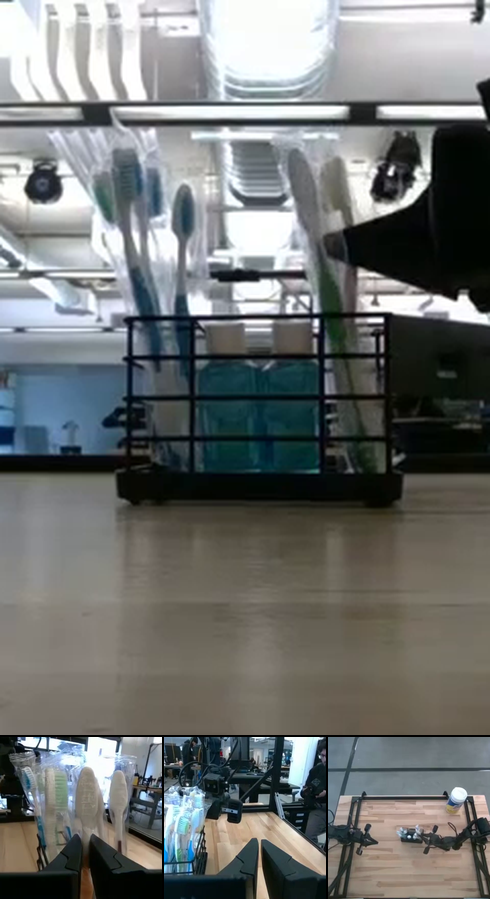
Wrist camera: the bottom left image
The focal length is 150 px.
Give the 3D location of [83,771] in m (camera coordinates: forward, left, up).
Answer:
(0.105, -0.001, 0.033)

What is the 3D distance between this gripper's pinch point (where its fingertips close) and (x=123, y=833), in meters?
0.04

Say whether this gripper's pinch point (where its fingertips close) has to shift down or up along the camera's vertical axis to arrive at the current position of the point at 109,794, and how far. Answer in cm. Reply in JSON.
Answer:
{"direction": "up", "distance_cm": 3.7}

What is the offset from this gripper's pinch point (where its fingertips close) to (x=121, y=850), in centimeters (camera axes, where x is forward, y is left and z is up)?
(1.6, -3.0, -0.9)

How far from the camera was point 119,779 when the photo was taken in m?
0.12

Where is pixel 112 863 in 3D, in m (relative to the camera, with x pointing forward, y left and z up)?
(0.066, -0.014, -0.020)

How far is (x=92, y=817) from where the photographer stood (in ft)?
0.35

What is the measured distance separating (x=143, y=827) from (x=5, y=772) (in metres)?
3.10

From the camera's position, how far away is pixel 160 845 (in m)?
0.44

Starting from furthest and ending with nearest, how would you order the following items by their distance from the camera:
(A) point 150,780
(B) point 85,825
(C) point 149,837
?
1. (A) point 150,780
2. (C) point 149,837
3. (B) point 85,825

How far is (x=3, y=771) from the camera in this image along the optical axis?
1.026 feet

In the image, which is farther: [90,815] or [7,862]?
[7,862]

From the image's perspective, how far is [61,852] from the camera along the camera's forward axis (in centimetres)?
7.5

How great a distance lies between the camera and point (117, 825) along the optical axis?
0.412ft

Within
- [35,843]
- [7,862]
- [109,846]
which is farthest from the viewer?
[35,843]

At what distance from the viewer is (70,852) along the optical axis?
7.5 centimetres

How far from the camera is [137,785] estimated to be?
3.29 m

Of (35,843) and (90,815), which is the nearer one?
(90,815)

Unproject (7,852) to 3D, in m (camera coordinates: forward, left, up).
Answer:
(0.331, 0.170, -0.080)

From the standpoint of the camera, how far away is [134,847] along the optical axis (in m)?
0.43

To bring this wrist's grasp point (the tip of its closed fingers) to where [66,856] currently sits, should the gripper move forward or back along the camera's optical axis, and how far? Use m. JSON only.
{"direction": "back", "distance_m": 0.040}

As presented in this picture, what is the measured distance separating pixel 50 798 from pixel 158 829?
3304mm

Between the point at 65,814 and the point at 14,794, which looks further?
the point at 14,794

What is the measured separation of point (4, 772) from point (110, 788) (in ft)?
0.94

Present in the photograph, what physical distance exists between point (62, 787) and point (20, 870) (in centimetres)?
23.4

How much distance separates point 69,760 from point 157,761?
4570 millimetres

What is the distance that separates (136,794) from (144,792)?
0.732 feet
